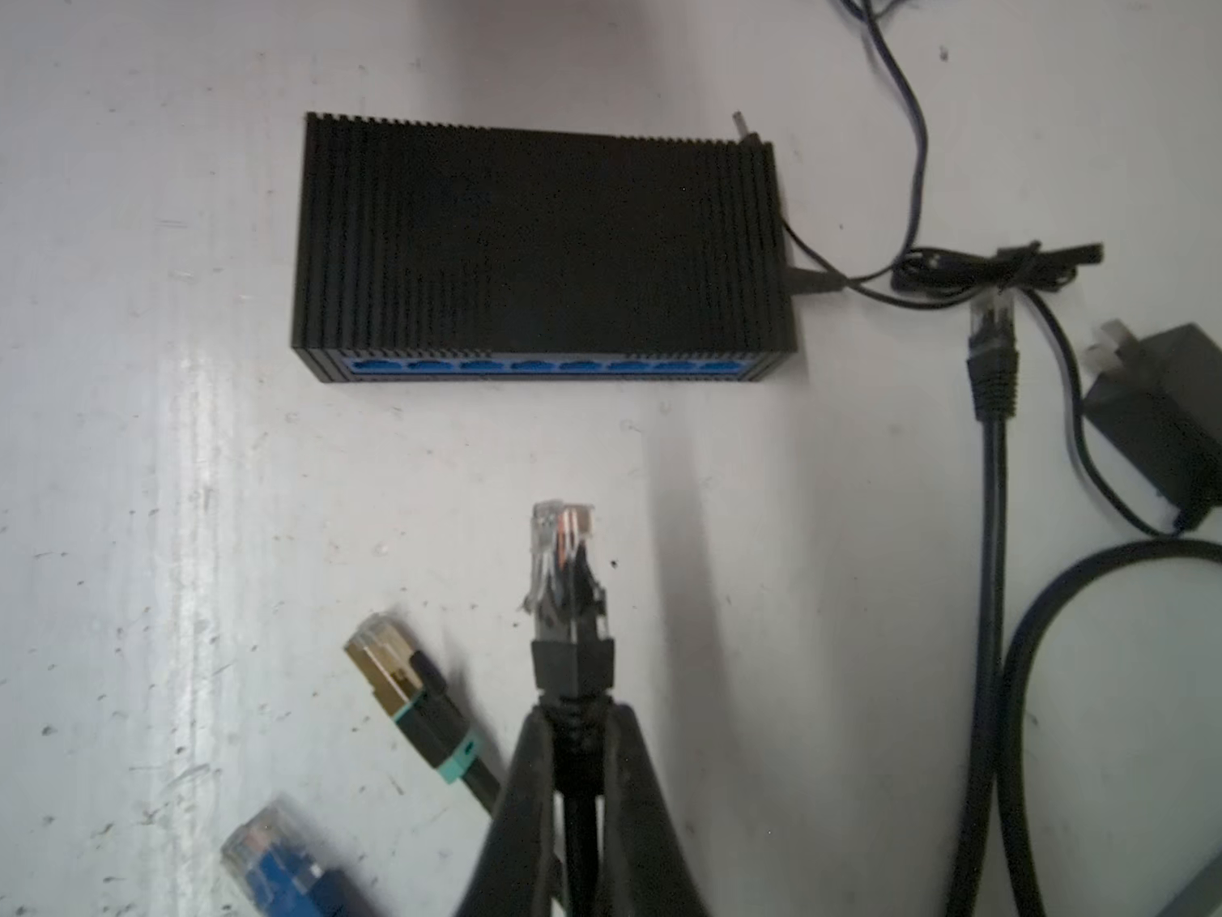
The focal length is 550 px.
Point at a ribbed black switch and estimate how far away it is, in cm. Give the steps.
Position in the image: (535, 238)
Endpoints: (297, 246), (790, 272)
Apparent size = sqrt((790 - 297)^2 + (272 - 246)^2) = 494 px
True size: about 13.9 cm
Distance from the camera = focal length * true size / apparent size = 550 * 13.9 / 494 = 15.5 cm
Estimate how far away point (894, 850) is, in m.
0.161
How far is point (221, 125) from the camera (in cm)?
17.7
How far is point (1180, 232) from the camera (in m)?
0.226
